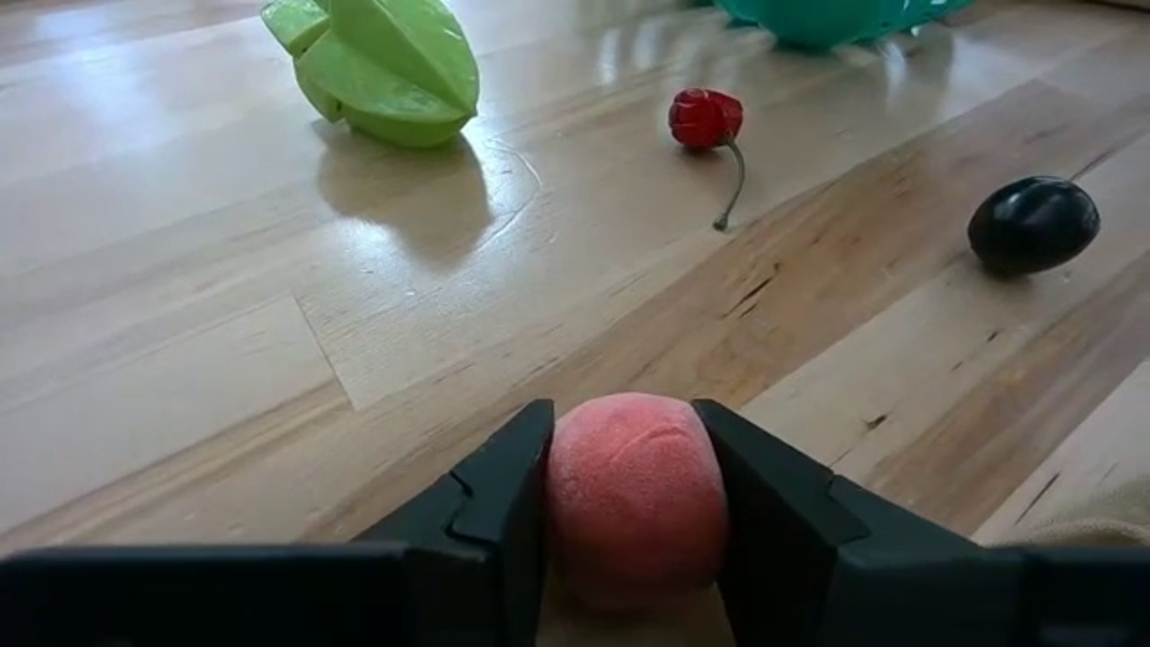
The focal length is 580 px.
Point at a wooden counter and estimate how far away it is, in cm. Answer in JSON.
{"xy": [270, 342], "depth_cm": 13.3}
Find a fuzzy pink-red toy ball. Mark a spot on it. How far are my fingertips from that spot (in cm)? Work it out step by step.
Where the fingertips would meet: at (633, 430), depth ≈ 11.0 cm
Fuzzy pink-red toy ball: at (636, 489), depth ≈ 8.0 cm
Forward = object depth − fingertip depth = 8.0 − 11.0 = -3.0 cm
Right of the fingertips ≈ -0.2 cm
Down from the fingertips ≈ 0.3 cm
Distance = √(forward² + right² + down²) = √((-3.0)² + (-0.2)² + 0.3²) = 3.0 cm
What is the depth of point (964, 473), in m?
0.115
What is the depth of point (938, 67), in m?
0.233
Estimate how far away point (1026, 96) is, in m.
0.218
